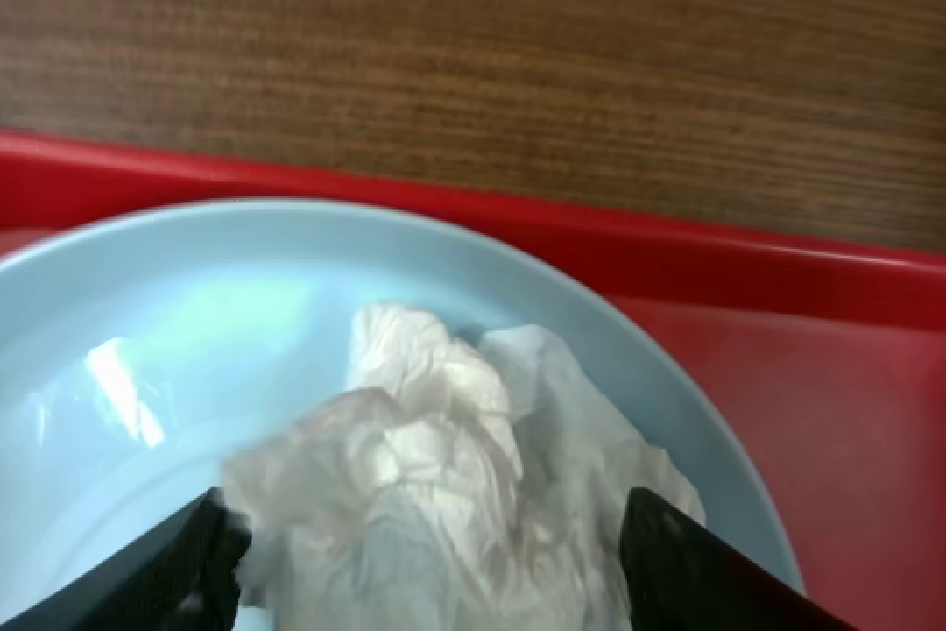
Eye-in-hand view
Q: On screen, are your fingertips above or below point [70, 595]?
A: above
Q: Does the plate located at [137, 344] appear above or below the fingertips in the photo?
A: above
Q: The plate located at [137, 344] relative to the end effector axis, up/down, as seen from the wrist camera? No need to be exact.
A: up: 0.02 m
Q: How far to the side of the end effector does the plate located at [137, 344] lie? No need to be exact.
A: left: 0.05 m
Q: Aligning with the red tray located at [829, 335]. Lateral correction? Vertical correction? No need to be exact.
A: right: 0.09 m; up: 0.01 m
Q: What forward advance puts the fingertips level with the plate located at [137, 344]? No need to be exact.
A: approximately 0.02 m
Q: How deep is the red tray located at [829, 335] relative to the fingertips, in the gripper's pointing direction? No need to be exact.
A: approximately 0.04 m
